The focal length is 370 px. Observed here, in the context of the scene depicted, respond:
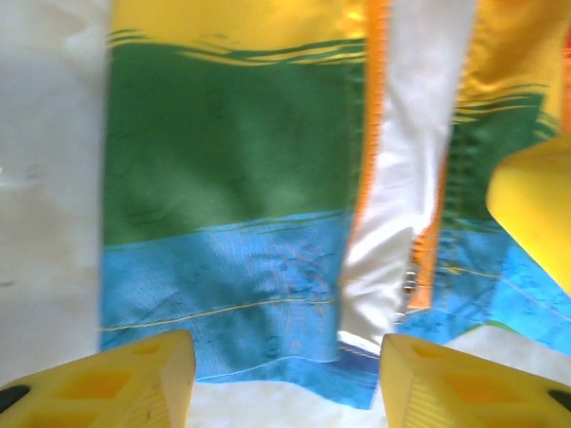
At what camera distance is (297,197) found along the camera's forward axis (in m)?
0.12

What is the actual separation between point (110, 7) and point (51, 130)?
0.04 metres

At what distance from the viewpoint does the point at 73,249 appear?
10.7 cm

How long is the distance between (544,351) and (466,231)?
161mm

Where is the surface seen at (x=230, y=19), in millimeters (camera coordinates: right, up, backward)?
(-16, 56, -107)

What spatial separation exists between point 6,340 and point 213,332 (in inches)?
2.22

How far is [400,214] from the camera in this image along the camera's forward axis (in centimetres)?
13.8

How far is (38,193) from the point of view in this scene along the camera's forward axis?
0.10 metres

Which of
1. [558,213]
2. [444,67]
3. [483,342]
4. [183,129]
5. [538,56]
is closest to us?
[558,213]

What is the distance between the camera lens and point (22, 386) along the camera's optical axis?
65 mm

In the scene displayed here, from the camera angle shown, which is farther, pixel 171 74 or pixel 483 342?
pixel 483 342

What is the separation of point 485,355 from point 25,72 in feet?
0.84

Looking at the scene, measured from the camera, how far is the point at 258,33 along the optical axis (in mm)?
110

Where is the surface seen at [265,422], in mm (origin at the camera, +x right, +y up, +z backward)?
(-8, -84, -148)

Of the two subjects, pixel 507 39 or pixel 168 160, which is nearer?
pixel 168 160

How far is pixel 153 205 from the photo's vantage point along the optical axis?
10.4 centimetres

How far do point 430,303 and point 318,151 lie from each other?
0.319ft

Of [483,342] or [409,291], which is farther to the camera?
[483,342]

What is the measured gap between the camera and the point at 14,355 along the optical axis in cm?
10.3

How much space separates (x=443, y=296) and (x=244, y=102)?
0.12 meters

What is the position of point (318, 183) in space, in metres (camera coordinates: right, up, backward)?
(0.010, 0.010, -0.118)

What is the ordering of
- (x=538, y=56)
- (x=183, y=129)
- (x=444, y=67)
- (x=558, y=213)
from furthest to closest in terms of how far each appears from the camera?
(x=538, y=56)
(x=444, y=67)
(x=183, y=129)
(x=558, y=213)

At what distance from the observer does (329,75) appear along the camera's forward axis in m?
0.12
